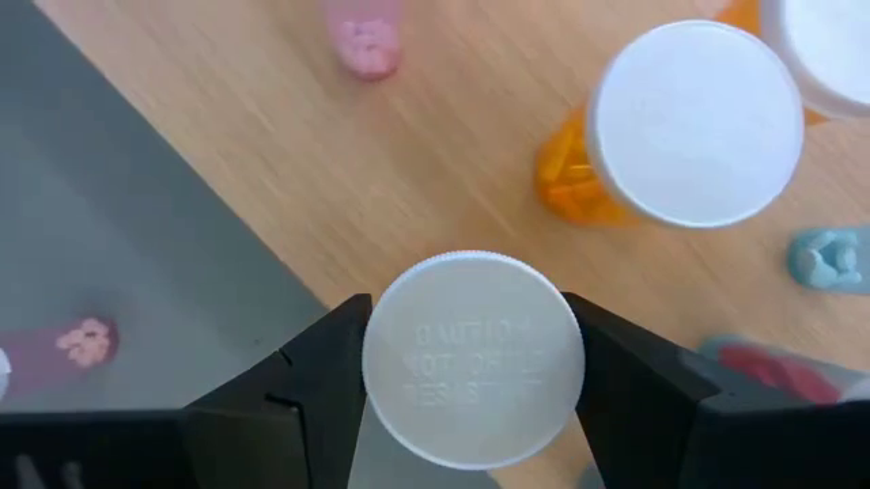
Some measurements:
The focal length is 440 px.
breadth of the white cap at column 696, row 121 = 4.4 cm
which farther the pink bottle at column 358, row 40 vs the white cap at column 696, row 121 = the pink bottle
